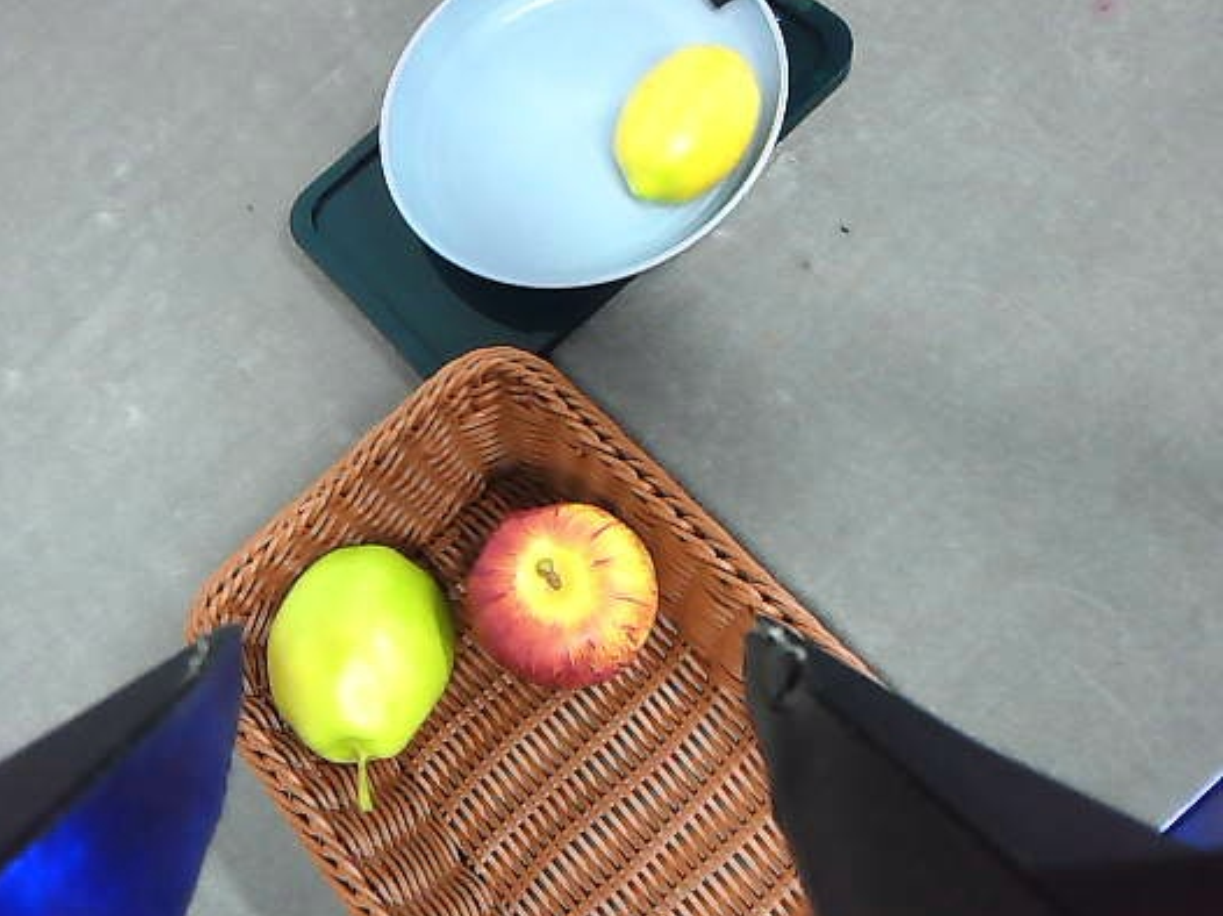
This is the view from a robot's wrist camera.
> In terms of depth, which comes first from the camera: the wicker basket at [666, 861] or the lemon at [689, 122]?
the wicker basket
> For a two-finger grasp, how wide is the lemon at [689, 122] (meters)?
0.076 meters
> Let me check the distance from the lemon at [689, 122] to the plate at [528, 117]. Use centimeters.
10.2 centimeters
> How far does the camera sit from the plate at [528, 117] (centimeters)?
55.5 centimeters
